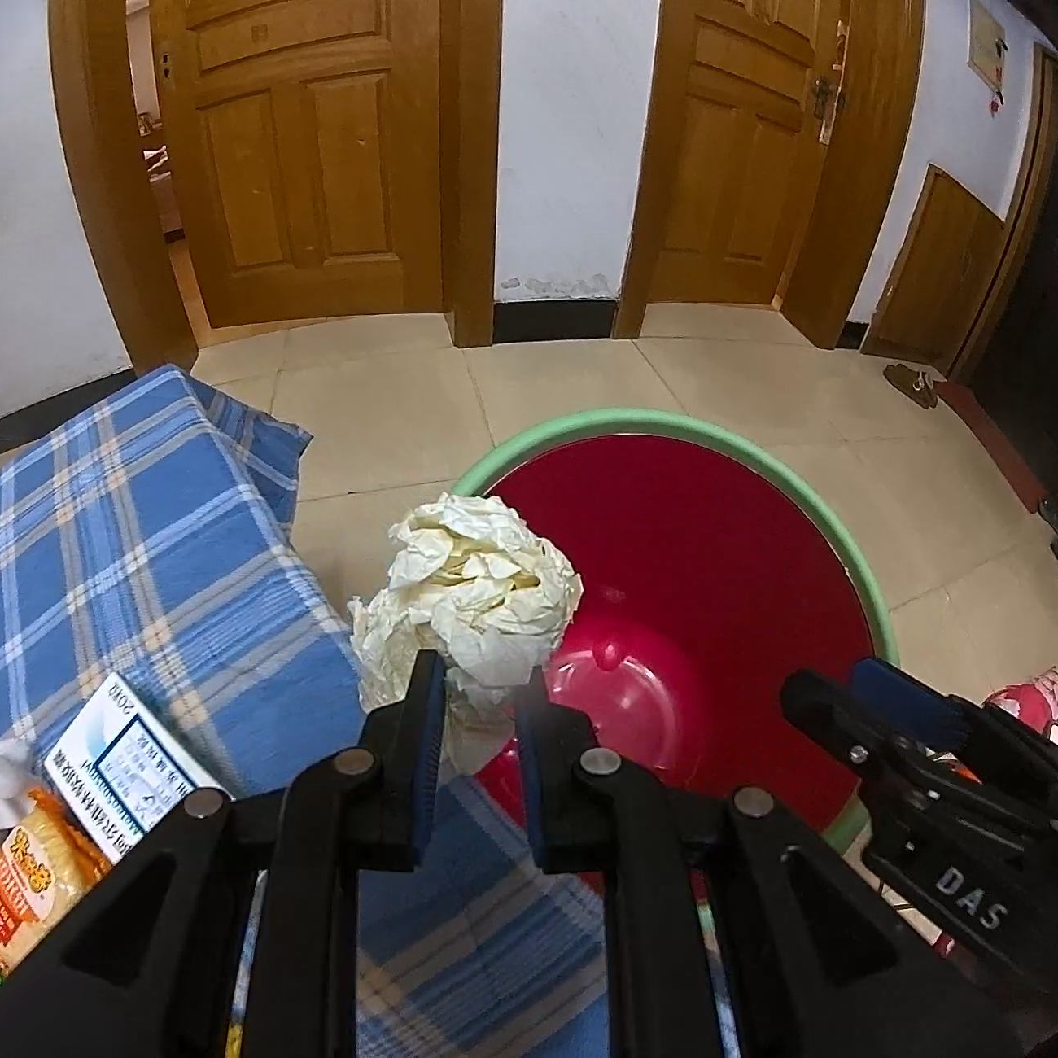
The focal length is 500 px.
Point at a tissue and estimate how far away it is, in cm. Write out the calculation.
Location: (478, 589)
Opposite edges: (387, 583), (536, 666)
Apparent size = √((536 - 387)² + (666 - 583)²) = 171 px
Actual size ≈ 4.0 cm
Distance from the camera = focal length × actual size / apparent size = 500 × 4.0 / 171 = 11.7 cm
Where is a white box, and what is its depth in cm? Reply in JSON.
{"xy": [116, 766], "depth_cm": 11.6}
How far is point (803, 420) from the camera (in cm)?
116.6
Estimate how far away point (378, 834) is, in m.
0.063
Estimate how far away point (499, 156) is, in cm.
86.7
